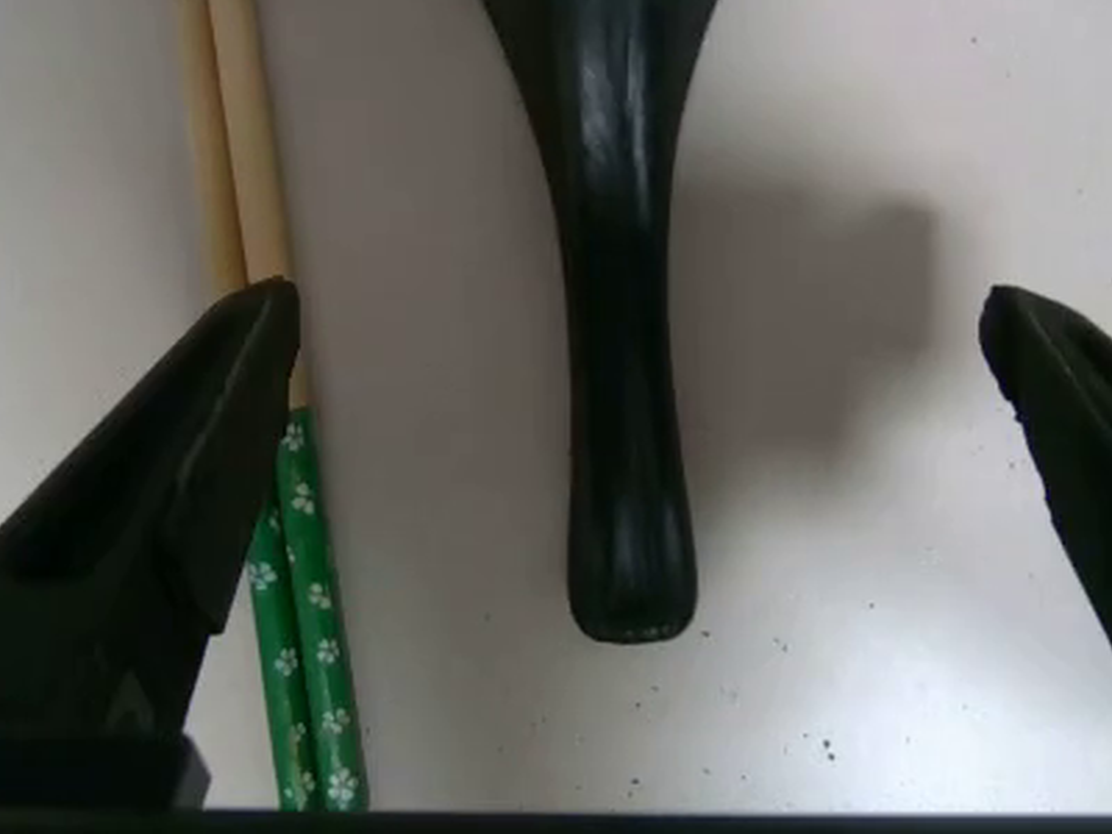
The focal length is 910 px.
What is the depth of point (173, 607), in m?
0.085
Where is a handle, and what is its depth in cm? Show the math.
Position in the image: (612, 184)
Opposite edges: (567, 302), (667, 298)
Size in the image = √((667 - 567)² + (302 - 298)²) = 100 px
Real size ≈ 1.6 cm
Depth = focal length × real size / size in the image = 910 × 1.6 / 100 = 14.6 cm
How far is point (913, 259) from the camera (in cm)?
15.8
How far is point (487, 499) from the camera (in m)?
0.161
